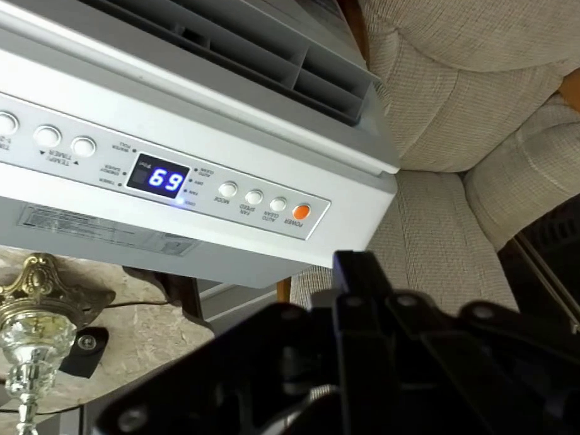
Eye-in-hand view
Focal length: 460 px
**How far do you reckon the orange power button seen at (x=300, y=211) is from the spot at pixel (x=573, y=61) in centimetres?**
71.1 cm

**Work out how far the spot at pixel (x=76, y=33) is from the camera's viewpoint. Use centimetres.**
28.4 cm

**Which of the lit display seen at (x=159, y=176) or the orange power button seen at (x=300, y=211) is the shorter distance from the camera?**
the lit display

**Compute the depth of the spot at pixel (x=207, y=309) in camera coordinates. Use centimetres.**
176.5 cm

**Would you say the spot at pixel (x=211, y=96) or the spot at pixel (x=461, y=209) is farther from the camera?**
the spot at pixel (x=461, y=209)

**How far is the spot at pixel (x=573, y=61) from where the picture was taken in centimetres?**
84.8 cm

